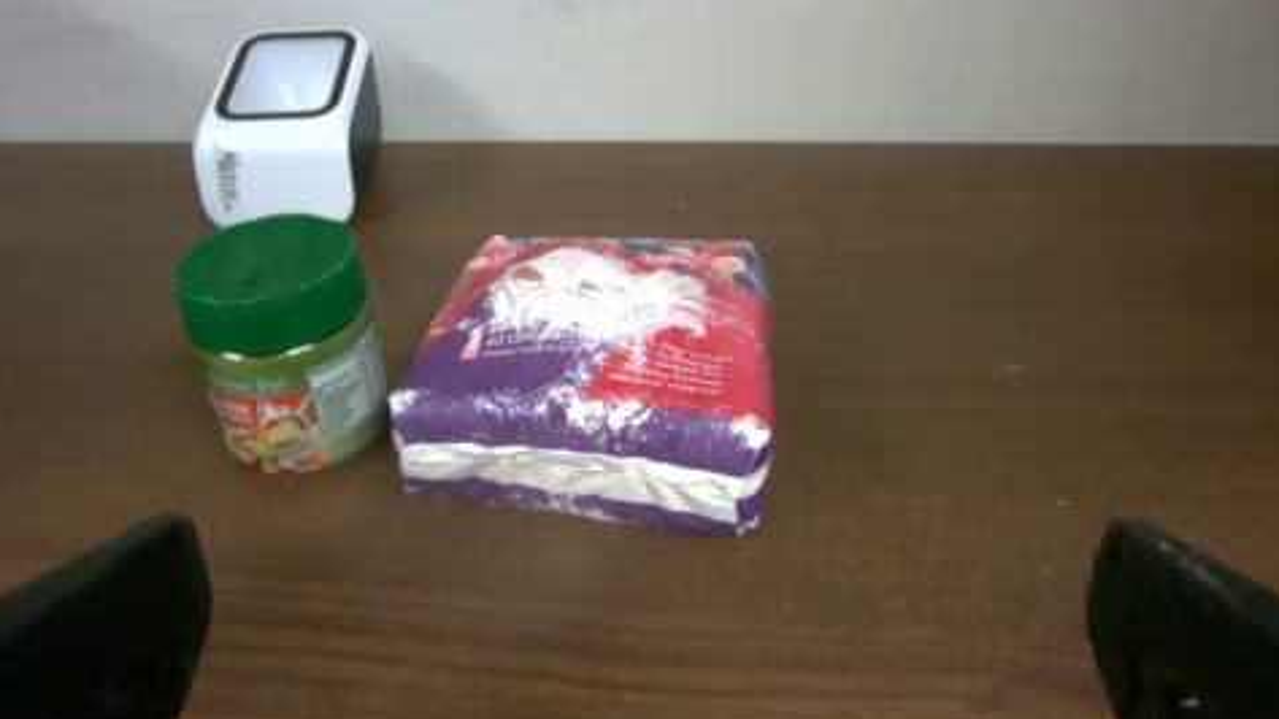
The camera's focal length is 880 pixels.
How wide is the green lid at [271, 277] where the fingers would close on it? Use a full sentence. In reality, the green lid at [271, 277] is 6.2 cm wide.
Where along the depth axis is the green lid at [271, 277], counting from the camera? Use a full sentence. From the lens, the green lid at [271, 277] is about 31.2 cm away.
